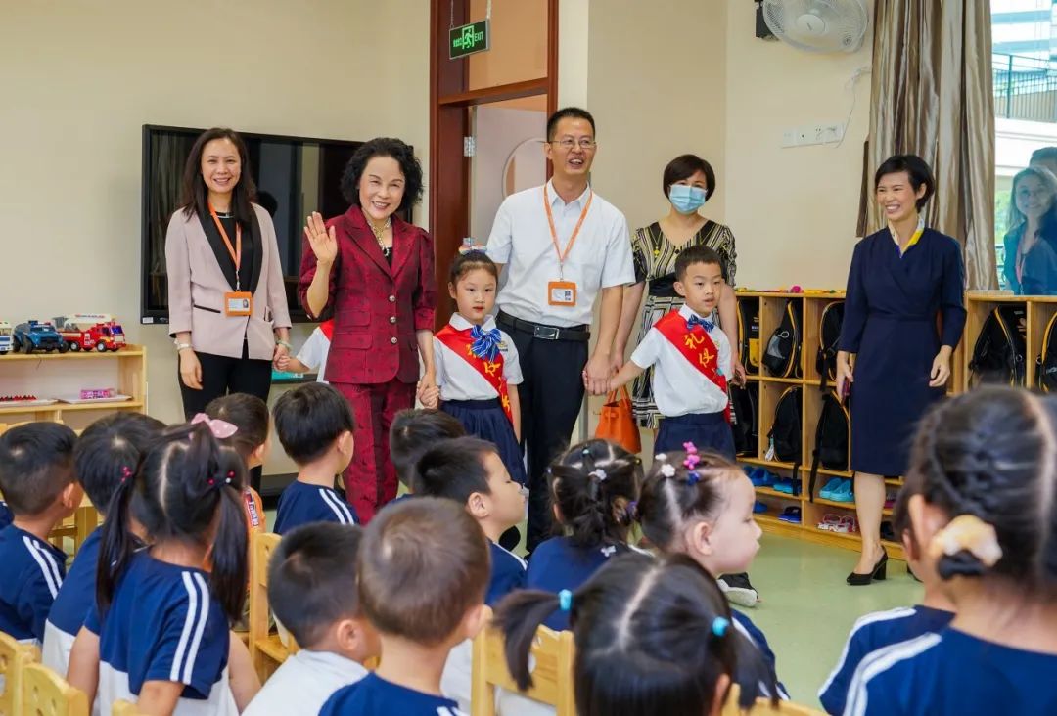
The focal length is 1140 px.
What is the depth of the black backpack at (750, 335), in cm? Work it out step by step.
Edge pixels: (749, 297), (749, 375)
True size ≈ 36.5 cm
Size in pixels = 375 − 297 = 78 px
Distance from the camera = focal length × true size / size in pixels = 1140 × 36.5 / 78 = 533.5 cm
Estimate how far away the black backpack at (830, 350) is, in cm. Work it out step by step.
Edge pixels: (835, 300), (823, 390)
True size ≈ 39.0 cm
Size in pixels = √((835 − 823)² + (390 − 300)²) = 91 px
Distance from the camera = focal length × true size / size in pixels = 1140 × 39.0 / 91 = 488.6 cm
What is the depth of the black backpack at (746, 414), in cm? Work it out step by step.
Edge pixels: (749, 381), (750, 457)
True size ≈ 35.2 cm
Size in pixels = √((750 − 749)² + (457 − 381)²) = 76 px
Distance from the camera = focal length × true size / size in pixels = 1140 × 35.2 / 76 = 528.0 cm
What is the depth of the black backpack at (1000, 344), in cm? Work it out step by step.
Edge pixels: (998, 305), (997, 383)
True size ≈ 30.3 cm
Size in pixels = √((998 − 997)² + (383 − 305)²) = 78 px
Distance from the camera = focal length × true size / size in pixels = 1140 × 30.3 / 78 = 442.8 cm
